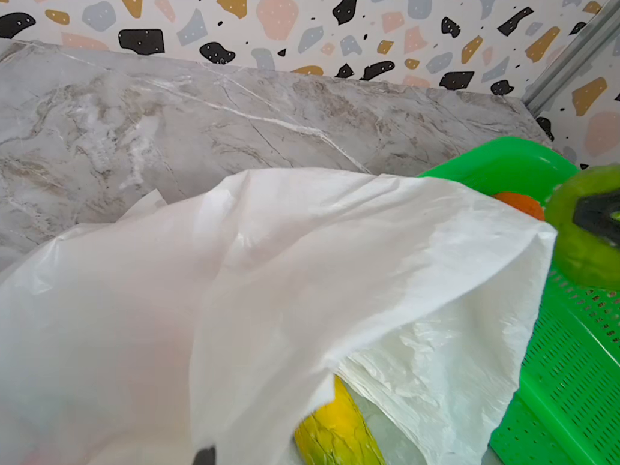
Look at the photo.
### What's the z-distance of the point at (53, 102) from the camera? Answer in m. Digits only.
0.382

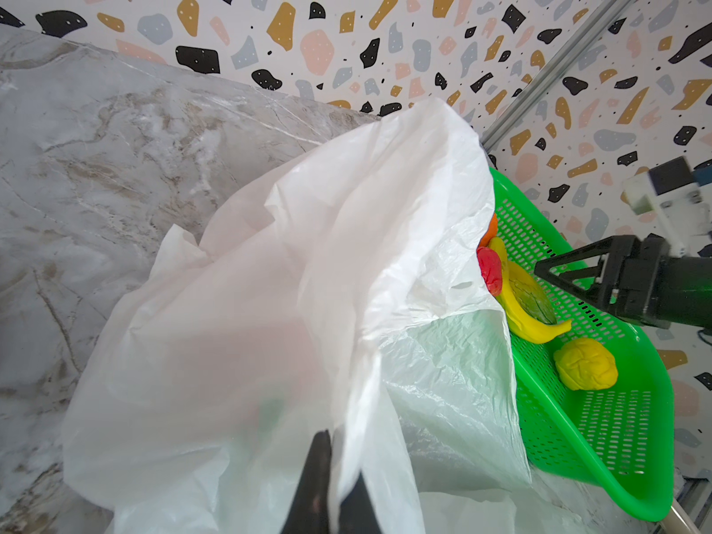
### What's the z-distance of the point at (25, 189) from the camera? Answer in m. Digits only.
0.246

